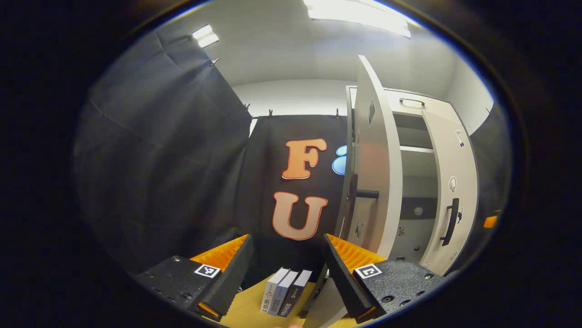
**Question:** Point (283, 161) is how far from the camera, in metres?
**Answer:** about 0.997 m

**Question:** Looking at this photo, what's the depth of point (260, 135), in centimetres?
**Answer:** about 111.2 cm

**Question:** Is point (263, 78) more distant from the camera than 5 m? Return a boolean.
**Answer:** false

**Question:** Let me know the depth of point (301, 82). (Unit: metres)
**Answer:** about 1.894 m

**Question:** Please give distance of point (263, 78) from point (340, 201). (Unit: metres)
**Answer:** about 2.624 m

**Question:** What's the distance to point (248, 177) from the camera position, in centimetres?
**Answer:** about 94.6 cm

